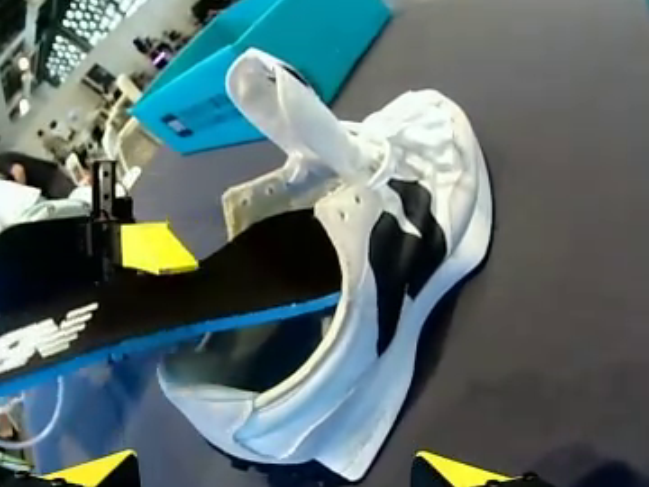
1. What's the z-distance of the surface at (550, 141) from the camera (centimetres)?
Approximately 25.3 centimetres
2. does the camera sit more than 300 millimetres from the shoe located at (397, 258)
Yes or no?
No
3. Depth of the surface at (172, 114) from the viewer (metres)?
Approximately 0.548 metres
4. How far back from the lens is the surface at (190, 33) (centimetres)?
Approximately 623.7 centimetres
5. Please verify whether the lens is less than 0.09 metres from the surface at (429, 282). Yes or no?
No
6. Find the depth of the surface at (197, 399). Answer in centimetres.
Approximately 14.0 centimetres
